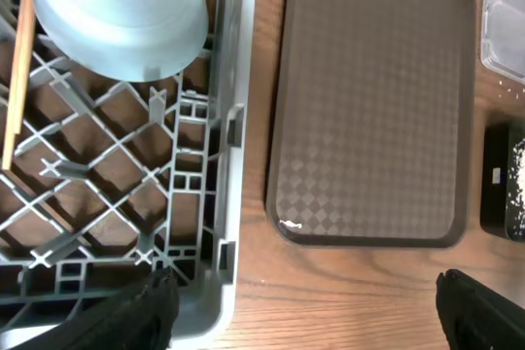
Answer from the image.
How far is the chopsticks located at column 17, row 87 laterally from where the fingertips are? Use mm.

209 millimetres left

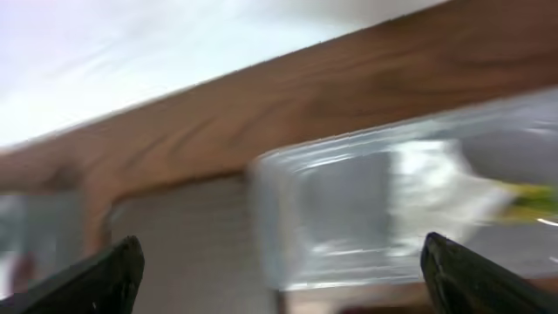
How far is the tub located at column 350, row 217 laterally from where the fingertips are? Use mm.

89 millimetres right

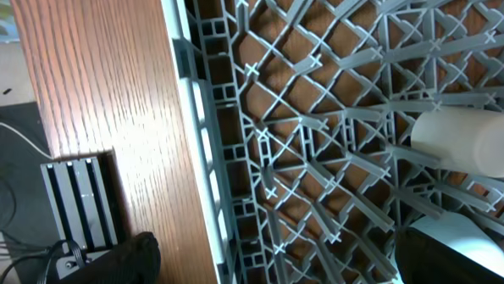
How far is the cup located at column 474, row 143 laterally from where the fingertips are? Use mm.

180 millimetres right

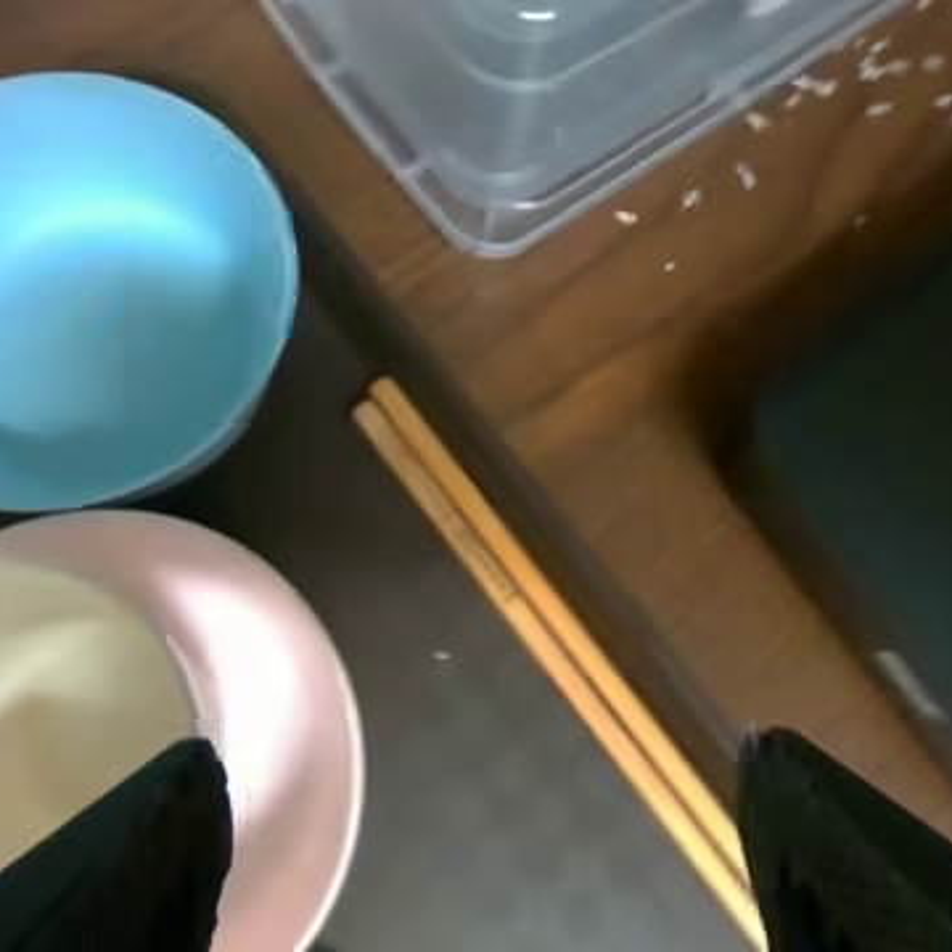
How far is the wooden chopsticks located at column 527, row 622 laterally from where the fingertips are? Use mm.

17 millimetres right

